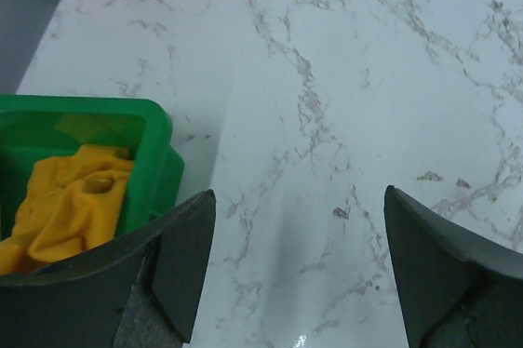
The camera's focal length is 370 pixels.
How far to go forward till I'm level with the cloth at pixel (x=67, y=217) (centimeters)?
1.2 centimeters
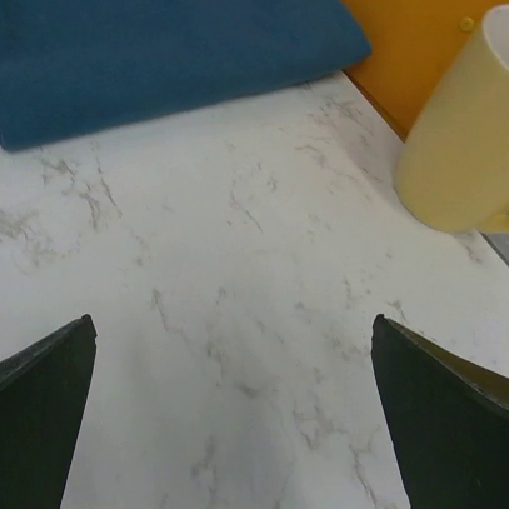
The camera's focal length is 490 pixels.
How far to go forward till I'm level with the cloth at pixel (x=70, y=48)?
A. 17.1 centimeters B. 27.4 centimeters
A. 17.1 centimeters
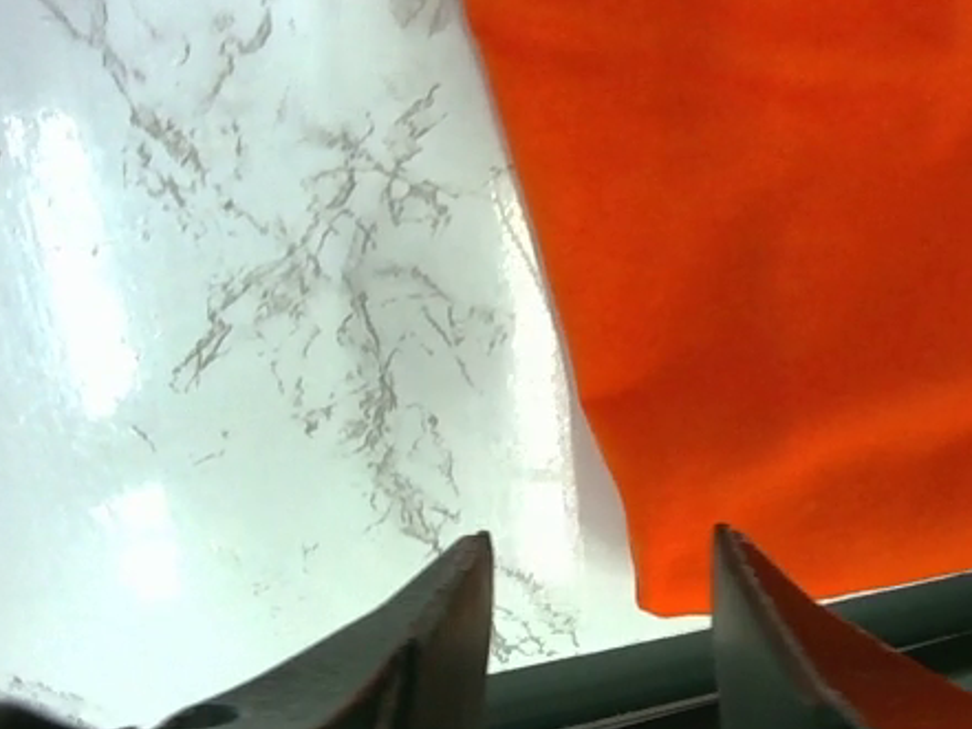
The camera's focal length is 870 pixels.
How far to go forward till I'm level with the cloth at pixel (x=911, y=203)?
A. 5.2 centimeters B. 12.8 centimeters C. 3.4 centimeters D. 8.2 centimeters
D. 8.2 centimeters
